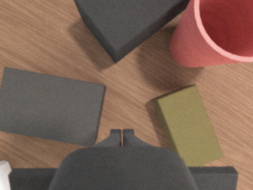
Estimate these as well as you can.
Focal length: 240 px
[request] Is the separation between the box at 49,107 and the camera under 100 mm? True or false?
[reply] false
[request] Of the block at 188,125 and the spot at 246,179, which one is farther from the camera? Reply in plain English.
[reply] Ranking the spot at 246,179 and the block at 188,125 by depth, the farther comes out as the spot at 246,179.
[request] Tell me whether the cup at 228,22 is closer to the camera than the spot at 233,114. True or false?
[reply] true
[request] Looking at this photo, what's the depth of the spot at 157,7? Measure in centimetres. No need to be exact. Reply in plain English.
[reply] Relative to the camera, the spot at 157,7 sits at a depth of 19 cm.
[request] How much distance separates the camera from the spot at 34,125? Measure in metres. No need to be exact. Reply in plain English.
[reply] The spot at 34,125 appears at a camera distance of 0.21 m.
